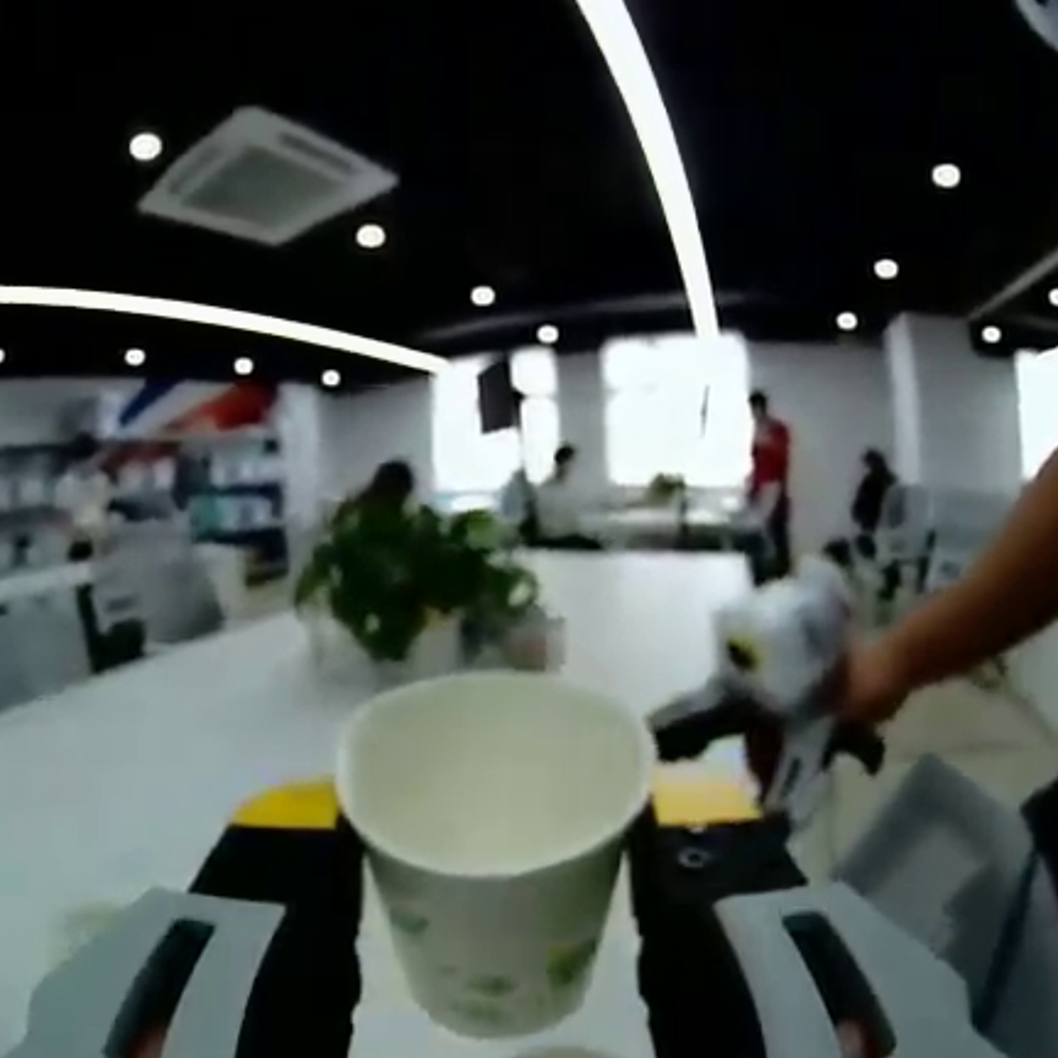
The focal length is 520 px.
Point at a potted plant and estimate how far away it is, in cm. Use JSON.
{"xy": [405, 579], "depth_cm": 73.6}
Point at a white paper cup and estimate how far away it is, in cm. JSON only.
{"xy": [495, 924], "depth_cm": 7.8}
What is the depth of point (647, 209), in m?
2.901
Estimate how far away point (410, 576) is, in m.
0.738
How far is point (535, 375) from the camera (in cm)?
550.5
